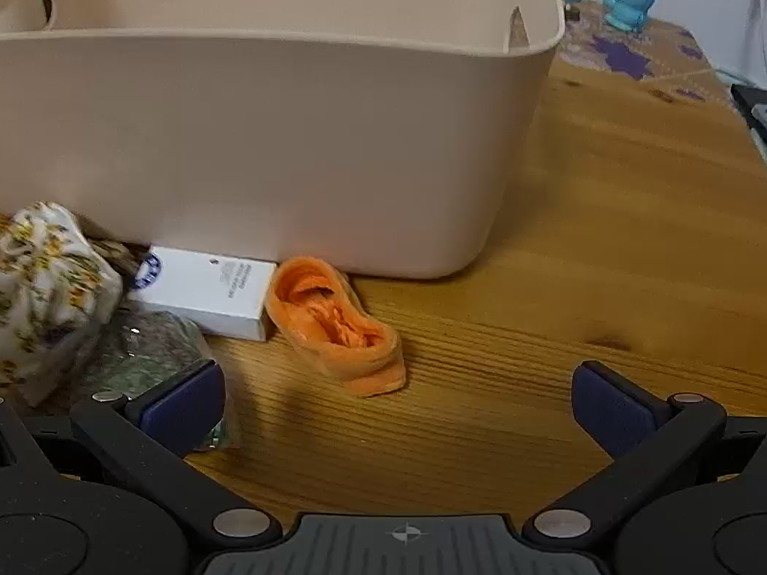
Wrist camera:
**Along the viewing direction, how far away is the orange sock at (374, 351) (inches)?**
about 7.1 inches

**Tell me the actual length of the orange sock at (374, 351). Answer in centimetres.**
about 6.4 centimetres

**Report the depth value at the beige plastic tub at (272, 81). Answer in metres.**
about 0.154 metres

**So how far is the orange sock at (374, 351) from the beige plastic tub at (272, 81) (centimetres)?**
about 9.3 centimetres

